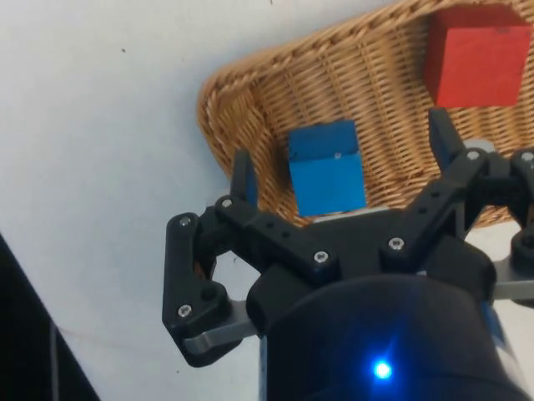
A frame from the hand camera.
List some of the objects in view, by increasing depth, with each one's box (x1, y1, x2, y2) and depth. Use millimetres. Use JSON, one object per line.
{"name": "red cube", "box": [424, 4, 531, 107], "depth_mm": 302}
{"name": "blue cube", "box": [290, 120, 366, 216], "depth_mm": 354}
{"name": "brown wicker basket", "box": [198, 0, 534, 224], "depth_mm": 364}

